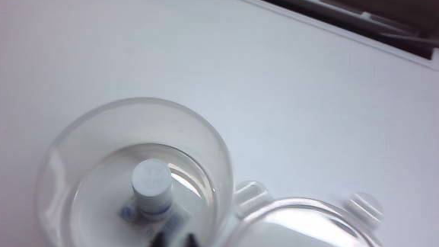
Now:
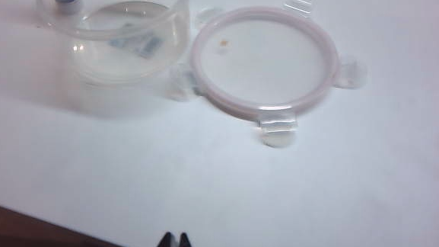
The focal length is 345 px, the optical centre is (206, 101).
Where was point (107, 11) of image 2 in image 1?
[126, 156]
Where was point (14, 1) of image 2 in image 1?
[21, 116]
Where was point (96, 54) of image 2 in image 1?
[99, 236]
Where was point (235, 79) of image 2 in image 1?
out of view
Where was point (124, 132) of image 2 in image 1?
out of view
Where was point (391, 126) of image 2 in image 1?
out of view
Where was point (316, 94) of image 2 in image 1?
out of view
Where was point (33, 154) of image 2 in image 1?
out of view
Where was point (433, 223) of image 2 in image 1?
out of view
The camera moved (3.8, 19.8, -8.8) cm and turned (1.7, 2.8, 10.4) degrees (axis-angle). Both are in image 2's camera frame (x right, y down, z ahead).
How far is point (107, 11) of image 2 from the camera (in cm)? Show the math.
Match in image 1: (126, 156)
Lens distortion: small
Without the rotation = (126, 156) rotated by (-1.7, -2.8, -10.4) degrees = (120, 183)
Parallax in y = 183 − 11 = 172 px
Pixels from centre = 183 − 101 = 82 px
Depth = (focal length × move down − pixels from centre × move ahead) / parallax = (345 × 19.8 − 82 × (-8.8)) / 172 = (6831 − (-721.6)) / 172 = 7552.6 / 172 = 43.9 cm
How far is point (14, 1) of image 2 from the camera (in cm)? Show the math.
Match in image 1: (21, 116)
Lens distortion: small
Without the rotation = (21, 116) rotated by (-1.7, -2.8, -10.4) degrees = (5, 163)
Parallax in y = 163 − 1 = 162 px
Pixels from centre = 163 − 101 = 62 px
Depth = (focal length × move down − pixels from centre × move ahead) / parallax = (345 × 19.8 − 62 × (-8.8)) / 162 = (6831 − (-545.6)) / 162 = 7376.6 / 162 = 45.5 cm
